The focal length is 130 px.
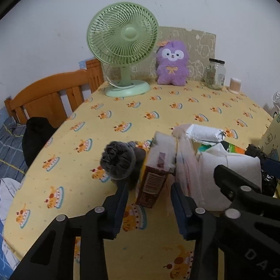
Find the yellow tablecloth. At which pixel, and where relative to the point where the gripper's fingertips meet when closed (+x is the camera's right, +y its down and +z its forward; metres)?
[112,120], offset (-0.071, -0.090, 0.176)

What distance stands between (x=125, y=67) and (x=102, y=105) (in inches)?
6.61

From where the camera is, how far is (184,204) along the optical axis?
2.97 inches

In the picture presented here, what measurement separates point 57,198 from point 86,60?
0.647 m

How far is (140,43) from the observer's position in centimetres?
31.3

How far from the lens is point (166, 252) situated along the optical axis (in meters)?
0.095

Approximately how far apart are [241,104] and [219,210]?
0.440 m

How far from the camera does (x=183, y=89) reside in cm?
46.6

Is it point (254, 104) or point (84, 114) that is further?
point (254, 104)

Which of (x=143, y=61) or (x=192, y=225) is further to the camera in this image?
(x=143, y=61)

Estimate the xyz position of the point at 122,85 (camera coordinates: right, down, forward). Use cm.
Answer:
(-6.6, -19.9, 45.6)

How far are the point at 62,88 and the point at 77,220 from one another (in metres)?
0.769

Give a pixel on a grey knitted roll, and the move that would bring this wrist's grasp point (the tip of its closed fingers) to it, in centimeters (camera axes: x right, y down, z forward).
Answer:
[118,161], offset (-3.1, -2.3, 0.9)

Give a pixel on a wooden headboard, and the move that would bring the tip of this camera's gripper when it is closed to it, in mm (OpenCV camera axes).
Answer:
(50, 97), offset (-564, -320, 528)

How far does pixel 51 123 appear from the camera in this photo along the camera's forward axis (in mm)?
767

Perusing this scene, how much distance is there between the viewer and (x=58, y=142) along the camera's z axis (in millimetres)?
255

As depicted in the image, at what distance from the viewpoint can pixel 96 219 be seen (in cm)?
6.4

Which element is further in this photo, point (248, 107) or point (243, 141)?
point (248, 107)

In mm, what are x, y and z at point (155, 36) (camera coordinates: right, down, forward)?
(43, -328, 322)

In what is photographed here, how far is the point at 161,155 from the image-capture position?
10.3cm
